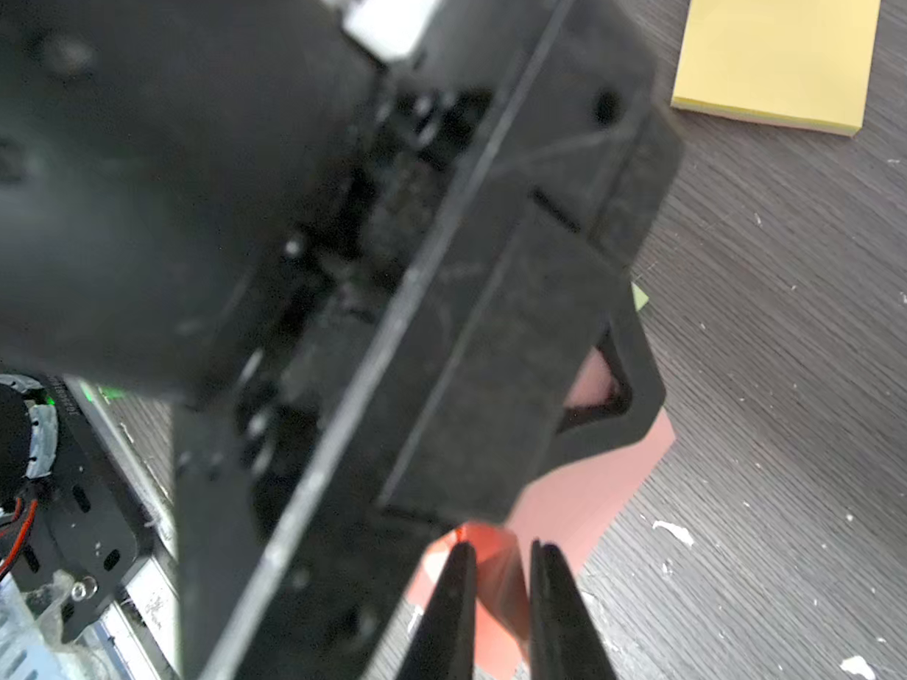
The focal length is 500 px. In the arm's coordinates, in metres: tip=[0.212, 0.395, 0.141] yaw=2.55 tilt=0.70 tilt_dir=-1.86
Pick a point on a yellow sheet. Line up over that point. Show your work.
Yellow sheet: at (782, 20)
Where the gripper would land: (583, 471)
Gap right in the picture ≈ 0.088 m
Gap up in the picture ≈ 0.177 m
Picture right, in the arm's axes = (cos(yaw), sin(yaw)) = (cos(2.55), sin(2.55)) = (-0.830, 0.558)
Picture up, in the arm's axes = (-sin(yaw), cos(yaw)) = (-0.558, -0.830)
Move = gap right × picture right + gap up × picture up = 0.088 × (-0.830, 0.558) + 0.177 × (-0.558, -0.830) = (-0.172, -0.098) m
New position = tip + move = (0.212, 0.395) + (-0.172, -0.098) = (0.040, 0.297) m
Distance to move = √((-0.172)² + (-0.098)²) = 0.198 m
Lined up before moving (within 0.02 m)? 0.198 ≥ 0.02, so no
